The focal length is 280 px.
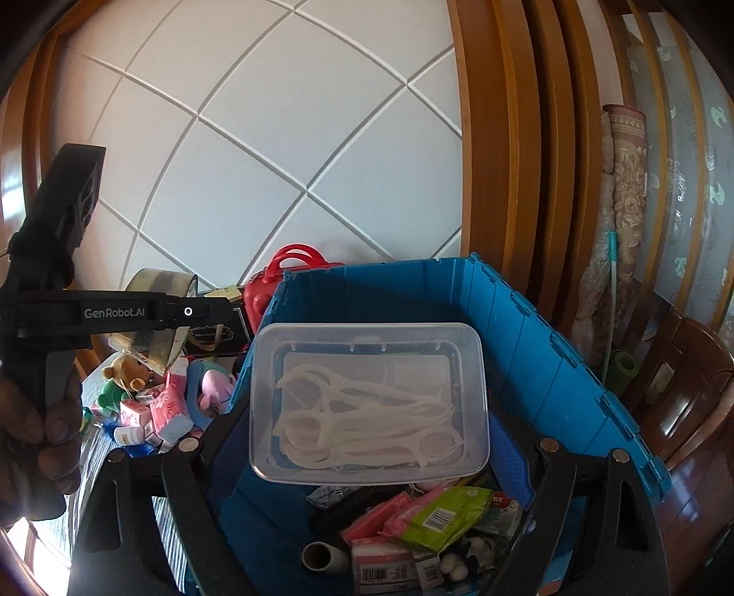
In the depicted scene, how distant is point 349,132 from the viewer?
25.75 inches

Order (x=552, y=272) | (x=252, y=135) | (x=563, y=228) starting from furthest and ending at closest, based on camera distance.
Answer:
(x=552, y=272)
(x=563, y=228)
(x=252, y=135)

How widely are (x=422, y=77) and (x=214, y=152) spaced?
2.056 feet

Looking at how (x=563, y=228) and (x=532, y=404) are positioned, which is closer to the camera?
(x=532, y=404)

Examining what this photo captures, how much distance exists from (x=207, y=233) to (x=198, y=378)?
1.425 ft

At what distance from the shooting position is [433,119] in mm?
650

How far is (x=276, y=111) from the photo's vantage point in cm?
59.6

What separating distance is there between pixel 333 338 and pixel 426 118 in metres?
0.797

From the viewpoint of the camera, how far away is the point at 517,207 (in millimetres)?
642

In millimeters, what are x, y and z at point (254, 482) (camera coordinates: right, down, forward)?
(-120, 184, 244)

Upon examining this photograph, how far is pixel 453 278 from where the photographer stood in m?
0.601

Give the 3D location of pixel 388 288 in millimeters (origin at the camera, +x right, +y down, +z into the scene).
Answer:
(46, -47, 598)

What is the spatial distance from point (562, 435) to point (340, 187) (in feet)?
2.464

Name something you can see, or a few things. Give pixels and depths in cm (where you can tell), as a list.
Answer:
- tape roll (156, 282): 15.8 cm
- green packet (445, 518): 27.2 cm
- open blue crate (551, 367): 30.8 cm
- cardboard tube (317, 555)

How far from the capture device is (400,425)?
8.8 cm

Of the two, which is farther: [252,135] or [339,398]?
[252,135]

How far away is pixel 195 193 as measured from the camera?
2.207 feet

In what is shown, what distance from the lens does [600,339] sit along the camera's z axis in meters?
0.892
